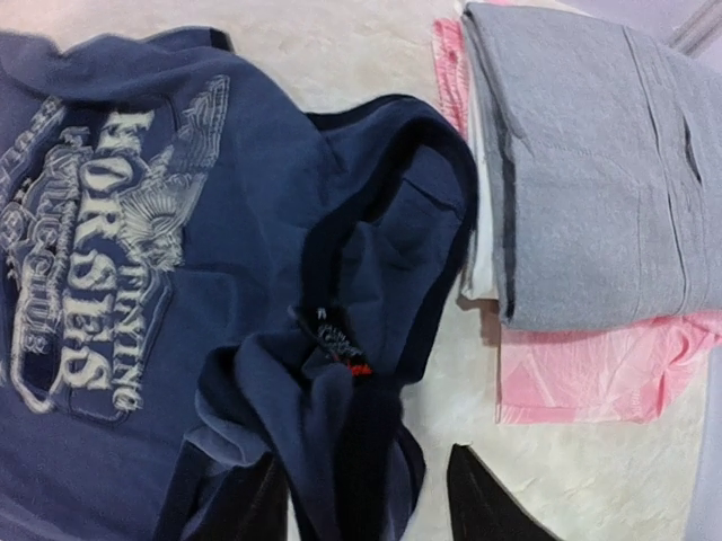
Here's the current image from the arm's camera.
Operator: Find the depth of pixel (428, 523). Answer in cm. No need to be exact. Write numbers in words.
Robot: twenty centimetres
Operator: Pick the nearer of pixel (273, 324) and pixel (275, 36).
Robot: pixel (273, 324)
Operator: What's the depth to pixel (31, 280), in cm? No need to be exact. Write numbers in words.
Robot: twenty centimetres
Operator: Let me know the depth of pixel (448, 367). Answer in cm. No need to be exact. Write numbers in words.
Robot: twenty-two centimetres
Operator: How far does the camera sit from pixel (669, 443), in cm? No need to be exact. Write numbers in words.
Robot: twenty-two centimetres
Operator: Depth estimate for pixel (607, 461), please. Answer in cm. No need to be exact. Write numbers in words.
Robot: twenty-one centimetres
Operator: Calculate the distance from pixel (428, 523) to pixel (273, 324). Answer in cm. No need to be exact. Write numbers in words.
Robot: fifteen centimetres
